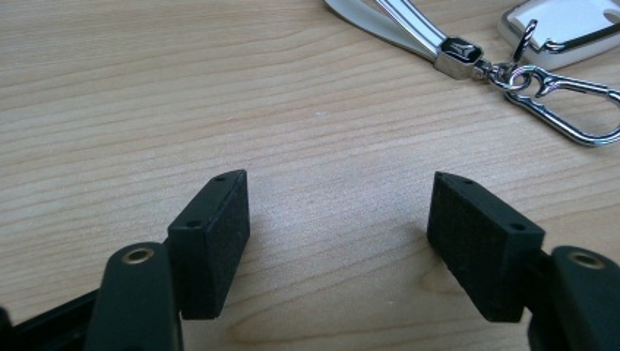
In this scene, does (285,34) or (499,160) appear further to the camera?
(285,34)

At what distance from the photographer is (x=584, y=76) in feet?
0.48

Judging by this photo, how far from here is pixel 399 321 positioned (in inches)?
3.71

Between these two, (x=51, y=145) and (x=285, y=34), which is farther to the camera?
(x=285, y=34)

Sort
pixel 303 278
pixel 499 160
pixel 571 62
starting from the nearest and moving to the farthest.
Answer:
pixel 303 278
pixel 499 160
pixel 571 62

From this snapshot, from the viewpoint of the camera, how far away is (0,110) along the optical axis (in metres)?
0.13

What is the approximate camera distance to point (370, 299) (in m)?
0.10

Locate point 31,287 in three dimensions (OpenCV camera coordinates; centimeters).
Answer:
(-8.7, 3.5, 9.8)

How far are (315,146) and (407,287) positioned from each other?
6.0 centimetres

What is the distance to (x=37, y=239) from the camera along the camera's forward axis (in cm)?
10.6

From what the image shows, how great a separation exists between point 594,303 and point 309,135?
97 mm

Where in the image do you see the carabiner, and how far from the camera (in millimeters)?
[563,110], 135 millimeters

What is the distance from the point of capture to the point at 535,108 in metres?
0.13

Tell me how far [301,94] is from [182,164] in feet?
0.19

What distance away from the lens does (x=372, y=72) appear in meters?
0.15

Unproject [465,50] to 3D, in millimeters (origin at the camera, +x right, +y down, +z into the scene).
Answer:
(70, -56, 141)

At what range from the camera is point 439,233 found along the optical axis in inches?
3.47

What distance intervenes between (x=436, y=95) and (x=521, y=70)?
0.119 feet
